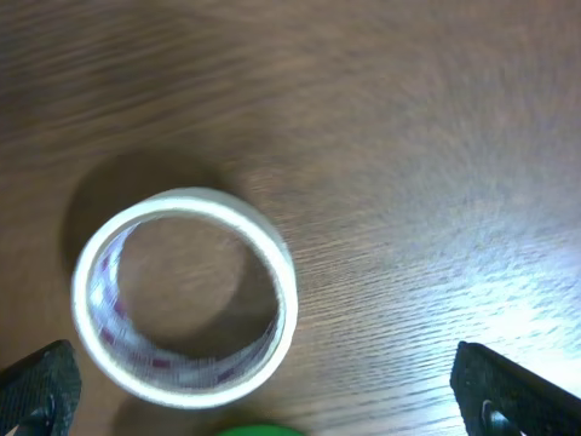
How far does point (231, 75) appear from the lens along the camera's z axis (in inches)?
6.30

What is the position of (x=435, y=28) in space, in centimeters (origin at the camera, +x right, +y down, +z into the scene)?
(5.7, -7.5, 15.7)

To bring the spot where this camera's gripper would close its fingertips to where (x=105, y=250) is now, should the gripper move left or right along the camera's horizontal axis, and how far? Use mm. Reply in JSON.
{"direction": "left", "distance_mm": 70}

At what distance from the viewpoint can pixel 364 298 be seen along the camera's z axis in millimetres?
182

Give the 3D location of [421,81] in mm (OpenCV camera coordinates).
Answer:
(53, -55, 162)

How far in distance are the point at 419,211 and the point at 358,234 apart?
0.091 feet

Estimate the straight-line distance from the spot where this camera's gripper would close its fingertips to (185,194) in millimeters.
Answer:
82

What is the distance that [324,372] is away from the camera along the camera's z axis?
191 mm

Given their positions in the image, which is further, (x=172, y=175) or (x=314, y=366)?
(x=314, y=366)

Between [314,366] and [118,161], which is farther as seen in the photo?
[314,366]

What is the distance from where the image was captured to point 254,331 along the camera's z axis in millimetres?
185

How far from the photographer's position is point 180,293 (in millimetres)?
181

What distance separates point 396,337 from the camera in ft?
0.612

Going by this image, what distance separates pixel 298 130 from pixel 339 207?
1.49 inches

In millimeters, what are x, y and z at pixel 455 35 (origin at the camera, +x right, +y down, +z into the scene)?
(65, -72, 158)

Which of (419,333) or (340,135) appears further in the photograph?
(419,333)

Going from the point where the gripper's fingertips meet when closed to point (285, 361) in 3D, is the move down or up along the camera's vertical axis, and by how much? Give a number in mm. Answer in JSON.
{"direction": "down", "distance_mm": 35}

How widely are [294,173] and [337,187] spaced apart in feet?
0.063

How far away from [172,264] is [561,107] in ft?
0.583

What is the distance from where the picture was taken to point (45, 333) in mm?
185

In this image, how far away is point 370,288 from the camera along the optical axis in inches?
7.14

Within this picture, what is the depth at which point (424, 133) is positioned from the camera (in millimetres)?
166

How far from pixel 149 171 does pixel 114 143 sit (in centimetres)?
1.9

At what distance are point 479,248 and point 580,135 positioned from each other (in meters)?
0.061

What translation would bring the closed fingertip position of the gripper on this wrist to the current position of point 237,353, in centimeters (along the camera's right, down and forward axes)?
(-2.0, 3.0, 9.2)
